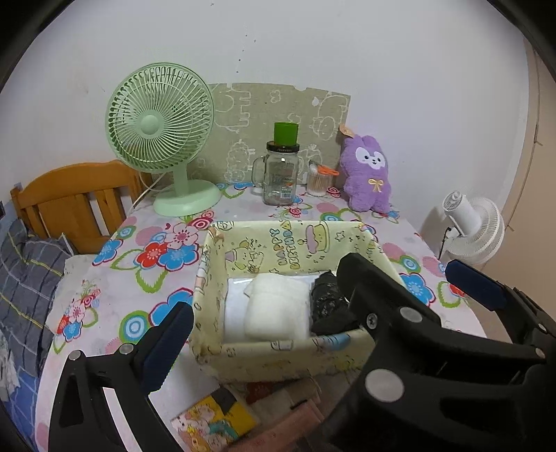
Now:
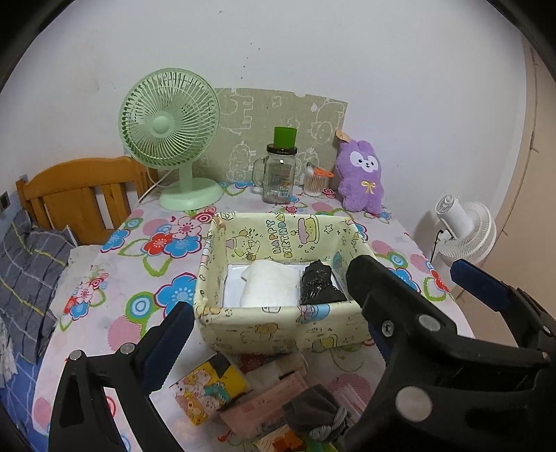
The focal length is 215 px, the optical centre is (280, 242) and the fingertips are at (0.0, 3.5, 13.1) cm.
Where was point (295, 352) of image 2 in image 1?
[307, 378]
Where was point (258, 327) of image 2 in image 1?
[267, 364]
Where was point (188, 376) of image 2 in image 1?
[190, 411]
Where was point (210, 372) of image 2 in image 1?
[214, 408]
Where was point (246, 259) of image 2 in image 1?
[249, 272]
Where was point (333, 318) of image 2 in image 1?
[353, 347]
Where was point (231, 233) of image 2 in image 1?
[230, 245]
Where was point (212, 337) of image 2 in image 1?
[213, 373]
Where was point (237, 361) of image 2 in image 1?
[243, 389]
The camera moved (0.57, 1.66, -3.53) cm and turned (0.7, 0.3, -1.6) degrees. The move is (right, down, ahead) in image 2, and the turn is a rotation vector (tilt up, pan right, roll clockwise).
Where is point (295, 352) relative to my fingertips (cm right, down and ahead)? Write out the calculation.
Same point in image 1: (307, 378)
Lens distortion: too large to triangulate
Depth by eye ≈ 22.1 cm
Right of the camera ≈ 1.8 cm
Down from the camera ≈ 12.4 cm
From the fingertips = (right, down, depth) − fingertips = (1.8, 12.4, 22.1) − (0.0, 3.5, 13.1) = (1.8, 8.9, 9.0) cm
If I closed now, would that point be between the fingertips? no
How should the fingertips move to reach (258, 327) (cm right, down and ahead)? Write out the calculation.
Same point in image 1: (267, 364)
Lens distortion: too large to triangulate
Depth by eye ≈ 16.9 cm
Right of the camera ≈ -1.8 cm
Down from the camera ≈ 7.0 cm
From the fingertips = (right, down, depth) − fingertips = (-1.8, 7.0, 16.9) − (0.0, 3.5, 13.1) = (-1.8, 3.5, 3.8) cm
If I closed now, would that point be between the fingertips? no
